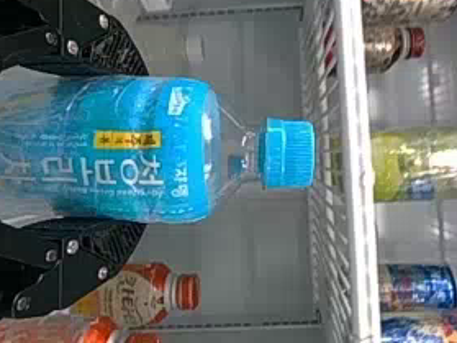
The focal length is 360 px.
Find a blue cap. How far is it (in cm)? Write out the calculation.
Pixel: (287, 138)
Opposite edges: (286, 120), (286, 186)
Size in pixels = 186 - 120 = 66 px
Actual size ~ 3.0 cm
Depth = focal length * actual size / size in pixels = 360 * 3.0 / 66 = 16.4 cm
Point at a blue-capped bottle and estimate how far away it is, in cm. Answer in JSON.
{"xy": [126, 148], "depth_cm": 13.6}
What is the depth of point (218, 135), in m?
0.150
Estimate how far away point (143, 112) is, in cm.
13.8
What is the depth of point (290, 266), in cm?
54.7
